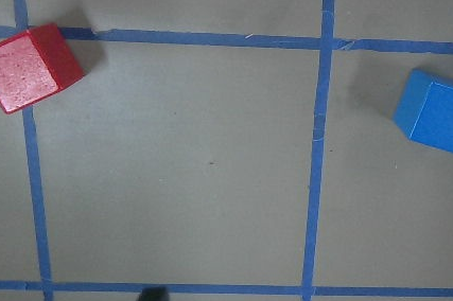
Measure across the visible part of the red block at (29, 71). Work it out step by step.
True size: about 4.8 cm
Edge pixels: (12, 36), (43, 98)
Size in the image = sqrt((43 - 12)^2 + (98 - 36)^2) = 69 px
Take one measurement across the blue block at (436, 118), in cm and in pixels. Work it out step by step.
True size: about 5.3 cm
Edge pixels: (426, 144), (452, 80)
Size in the image = sqrt((452 - 426)^2 + (144 - 80)^2) = 69 px
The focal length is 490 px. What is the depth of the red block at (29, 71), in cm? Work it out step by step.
Distance = focal length * true size / size in the image = 490 * 4.8 / 69 = 34.1 cm
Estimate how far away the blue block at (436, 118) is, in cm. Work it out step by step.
Distance = focal length * true size / size in the image = 490 * 5.3 / 69 = 37.6 cm
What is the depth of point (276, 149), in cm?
43.3
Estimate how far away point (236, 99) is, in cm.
41.8
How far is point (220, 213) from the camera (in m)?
0.449
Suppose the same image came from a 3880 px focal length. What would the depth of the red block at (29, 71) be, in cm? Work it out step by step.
Distance = focal length * true size / size in the image = 3880 * 4.8 / 69 = 269.9 cm
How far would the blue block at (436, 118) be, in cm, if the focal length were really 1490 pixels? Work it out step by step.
Distance = focal length * true size / size in the image = 1490 * 5.3 / 69 = 114.4 cm
